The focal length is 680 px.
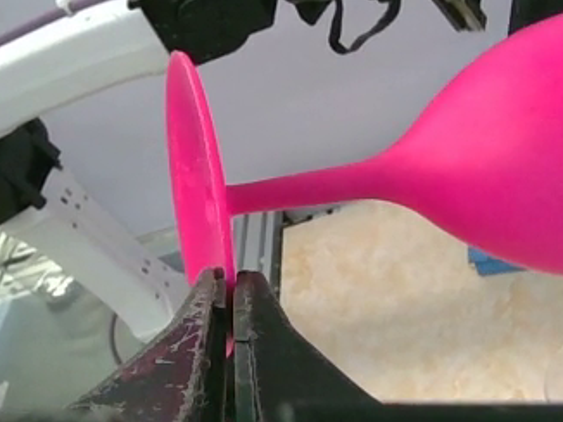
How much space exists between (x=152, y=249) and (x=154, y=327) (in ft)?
1.189

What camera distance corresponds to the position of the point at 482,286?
722 millimetres

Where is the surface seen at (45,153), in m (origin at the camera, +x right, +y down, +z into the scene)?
(-0.200, -0.049, 0.564)

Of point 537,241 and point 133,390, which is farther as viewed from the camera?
point 537,241

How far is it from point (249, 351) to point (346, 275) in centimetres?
73.0

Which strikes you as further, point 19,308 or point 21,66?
point 19,308

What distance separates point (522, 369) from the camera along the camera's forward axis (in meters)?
0.641

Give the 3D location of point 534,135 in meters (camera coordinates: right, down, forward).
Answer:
(0.061, -0.018, 0.165)

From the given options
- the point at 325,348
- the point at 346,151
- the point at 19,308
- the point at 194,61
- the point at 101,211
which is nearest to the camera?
the point at 194,61

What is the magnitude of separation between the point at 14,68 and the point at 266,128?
1.563 ft

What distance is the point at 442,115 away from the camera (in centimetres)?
18.0

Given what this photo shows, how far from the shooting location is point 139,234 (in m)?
1.044

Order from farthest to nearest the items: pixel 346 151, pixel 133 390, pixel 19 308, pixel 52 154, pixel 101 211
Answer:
pixel 19 308
pixel 346 151
pixel 101 211
pixel 52 154
pixel 133 390

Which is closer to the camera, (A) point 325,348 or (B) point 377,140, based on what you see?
(A) point 325,348

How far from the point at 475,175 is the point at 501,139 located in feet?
0.035

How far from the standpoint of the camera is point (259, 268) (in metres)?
0.887

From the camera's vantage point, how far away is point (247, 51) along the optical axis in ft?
2.681

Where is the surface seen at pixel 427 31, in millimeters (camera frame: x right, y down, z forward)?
(170, -209, 790)

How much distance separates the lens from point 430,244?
2.603 feet

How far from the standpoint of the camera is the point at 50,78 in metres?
0.456

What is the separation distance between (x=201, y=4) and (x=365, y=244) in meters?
0.496

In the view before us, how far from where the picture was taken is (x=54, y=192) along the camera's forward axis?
1.855 ft

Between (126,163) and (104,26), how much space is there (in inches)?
21.26
